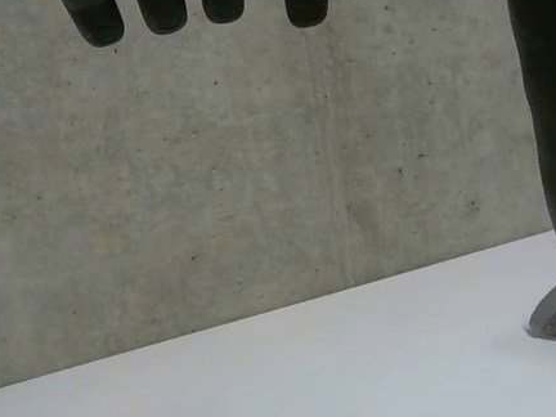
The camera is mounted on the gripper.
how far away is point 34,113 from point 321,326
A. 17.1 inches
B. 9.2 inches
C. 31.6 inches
A
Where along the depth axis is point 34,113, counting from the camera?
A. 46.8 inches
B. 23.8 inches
B
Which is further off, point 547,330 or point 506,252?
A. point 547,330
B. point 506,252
B
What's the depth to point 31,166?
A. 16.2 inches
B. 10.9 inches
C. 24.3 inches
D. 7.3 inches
C
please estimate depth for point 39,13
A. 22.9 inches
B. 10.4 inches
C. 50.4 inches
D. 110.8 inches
A
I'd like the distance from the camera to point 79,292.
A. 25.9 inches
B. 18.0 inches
A
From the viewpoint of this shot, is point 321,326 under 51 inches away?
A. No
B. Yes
B
